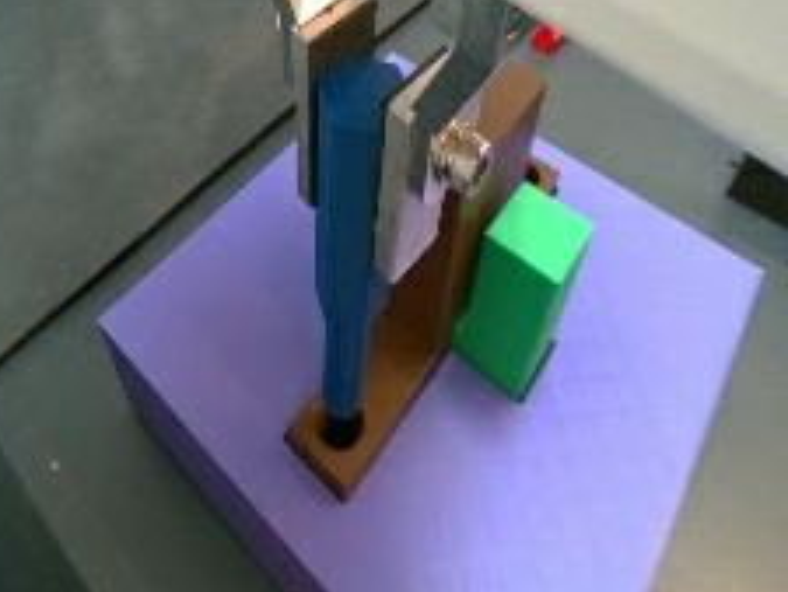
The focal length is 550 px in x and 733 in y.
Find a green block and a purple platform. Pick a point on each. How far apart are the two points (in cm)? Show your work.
Green block: at (530, 257), depth ≈ 19.8 cm
Purple platform: at (492, 579), depth ≈ 19.5 cm
Gap across the image ≈ 8.8 cm
Depth gap = 19.8 − 19.5 = 0.3 cm
Straight-line distance = √(gap across the image² + depth gap²) = √(8.8² + 0.3²) = 8.8 cm
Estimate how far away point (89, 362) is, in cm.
31.1
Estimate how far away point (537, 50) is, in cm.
46.6
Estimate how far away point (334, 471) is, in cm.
20.5
